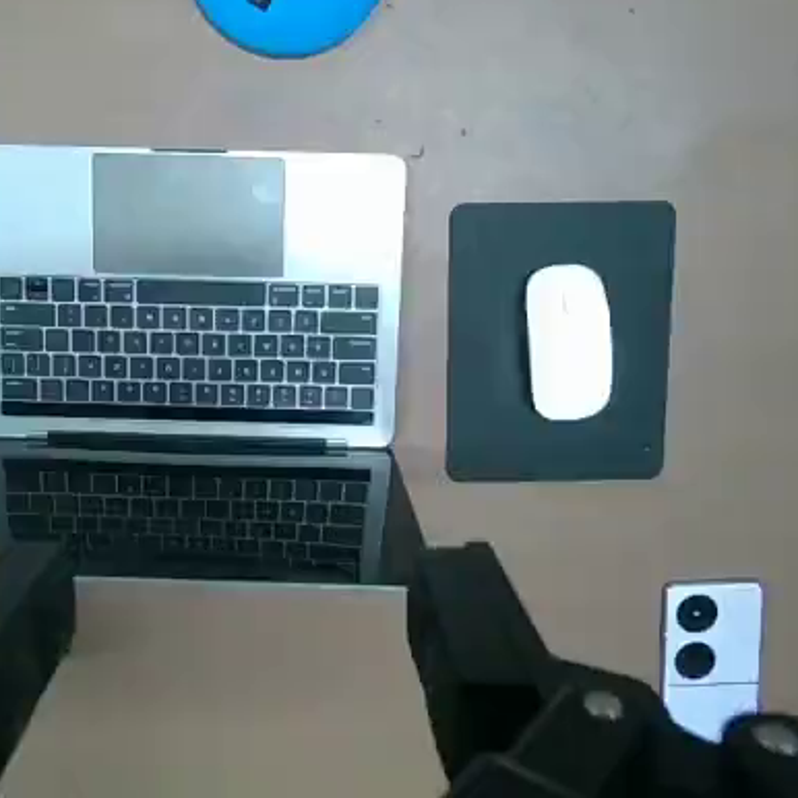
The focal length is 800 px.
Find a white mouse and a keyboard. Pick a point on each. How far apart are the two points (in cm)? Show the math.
White mouse: at (569, 338), depth ≈ 55.9 cm
Keyboard: at (114, 348), depth ≈ 58.1 cm
Gap in the image plane ≈ 32.3 cm
Depth gap = 58.1 - 55.9 = 2.2 cm
Distance = √(gap in the image plane² + depth gap²) = √(32.3² + 2.2²) = 32.4 cm
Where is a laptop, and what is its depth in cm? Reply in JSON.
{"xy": [189, 307], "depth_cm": 57.6}
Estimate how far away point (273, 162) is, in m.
0.56
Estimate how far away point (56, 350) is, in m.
0.58
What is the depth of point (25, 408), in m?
0.59
